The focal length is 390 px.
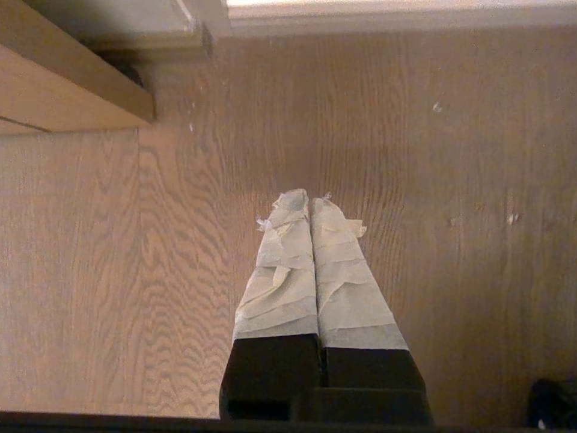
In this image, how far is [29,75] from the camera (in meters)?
0.320

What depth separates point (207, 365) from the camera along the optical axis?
1.888ft

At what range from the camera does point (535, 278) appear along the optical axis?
1.855ft

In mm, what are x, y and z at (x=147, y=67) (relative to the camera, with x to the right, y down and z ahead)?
(-206, -218, 561)

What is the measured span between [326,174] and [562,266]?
35.6cm

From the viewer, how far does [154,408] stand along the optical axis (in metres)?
0.579

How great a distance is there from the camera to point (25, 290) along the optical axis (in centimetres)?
57.6

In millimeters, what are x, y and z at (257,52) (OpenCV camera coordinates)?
(-45, -235, 559)

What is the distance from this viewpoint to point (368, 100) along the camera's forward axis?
0.559m

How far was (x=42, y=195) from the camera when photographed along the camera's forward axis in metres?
0.569

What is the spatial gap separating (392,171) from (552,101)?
0.238 m

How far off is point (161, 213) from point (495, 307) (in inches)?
19.66

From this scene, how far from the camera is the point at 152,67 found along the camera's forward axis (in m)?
0.561

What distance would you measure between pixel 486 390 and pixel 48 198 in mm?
704

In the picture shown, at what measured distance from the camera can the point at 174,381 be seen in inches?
22.72

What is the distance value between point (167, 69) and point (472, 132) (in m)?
0.443

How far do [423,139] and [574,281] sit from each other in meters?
0.293

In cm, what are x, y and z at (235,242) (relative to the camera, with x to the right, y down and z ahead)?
(-7.8, 3.8, 56.8)
